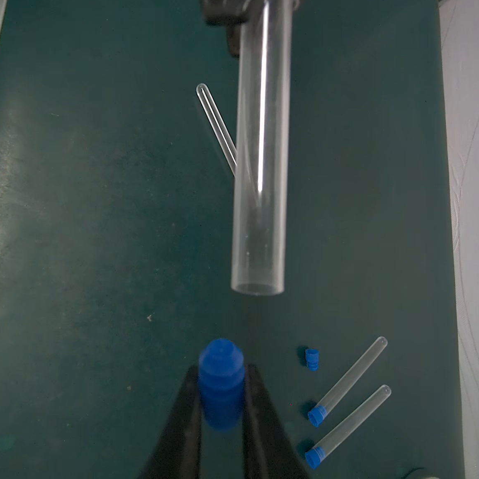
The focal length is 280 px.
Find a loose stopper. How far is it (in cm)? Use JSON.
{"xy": [310, 358], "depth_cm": 35.5}
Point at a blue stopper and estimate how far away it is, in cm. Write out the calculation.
Location: (222, 381)
Edges: (198, 383), (244, 385)
Span in the image = √((244 − 198)² + (385 − 383)²) = 46 px
True span ≈ 1.4 cm
Depth = focal length × true span ÷ span in the image = 280 × 1.4 ÷ 46 = 8.5 cm
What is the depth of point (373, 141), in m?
0.47
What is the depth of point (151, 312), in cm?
28.2
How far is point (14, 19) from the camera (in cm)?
25.9
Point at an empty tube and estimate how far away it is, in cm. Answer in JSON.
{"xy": [215, 124], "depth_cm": 34.0}
